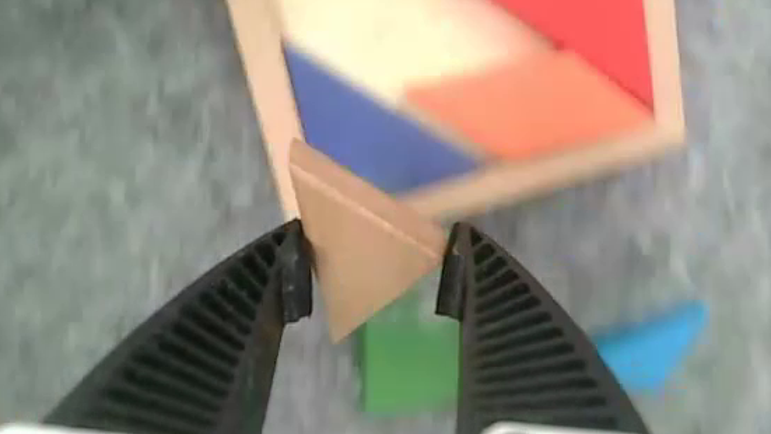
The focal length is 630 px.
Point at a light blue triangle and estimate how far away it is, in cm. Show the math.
Position in the image: (645, 352)
Endpoints: (648, 320), (668, 376)
Apparent span = √((668 − 648)² + (376 − 320)²) = 59 px
Physical span ≈ 2.0 cm
Depth = focal length × physical span / apparent span = 630 × 2.0 / 59 = 21.4 cm
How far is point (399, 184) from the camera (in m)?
0.175
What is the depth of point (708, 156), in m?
0.202
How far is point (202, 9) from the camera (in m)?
0.162
